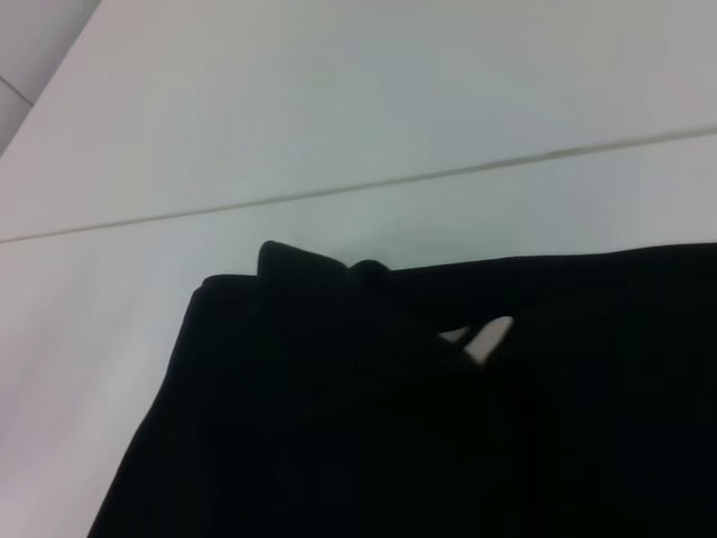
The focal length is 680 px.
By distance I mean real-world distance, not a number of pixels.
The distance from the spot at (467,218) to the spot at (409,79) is 128 mm.
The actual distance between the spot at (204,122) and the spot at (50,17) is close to 402 mm.
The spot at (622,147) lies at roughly 299 mm from the camera.
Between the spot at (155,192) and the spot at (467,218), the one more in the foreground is the spot at (467,218).
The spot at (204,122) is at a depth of 519 mm.
